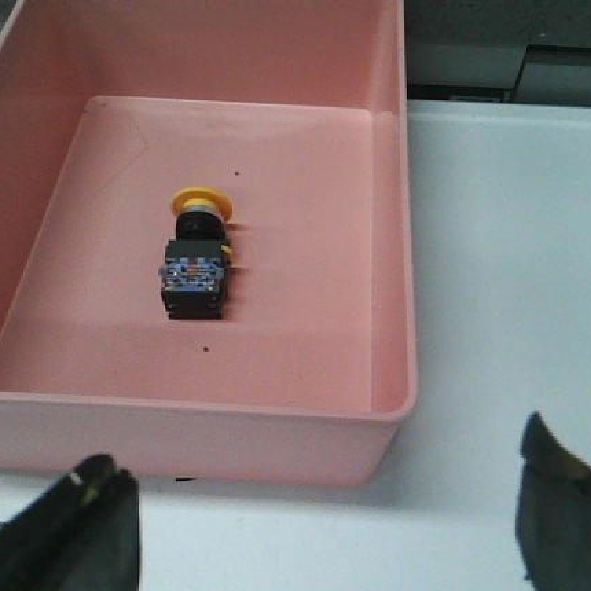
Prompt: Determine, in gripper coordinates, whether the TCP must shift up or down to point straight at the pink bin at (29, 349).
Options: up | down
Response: down

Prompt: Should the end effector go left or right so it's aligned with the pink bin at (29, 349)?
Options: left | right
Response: left

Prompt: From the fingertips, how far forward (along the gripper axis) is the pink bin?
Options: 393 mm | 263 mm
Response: 263 mm

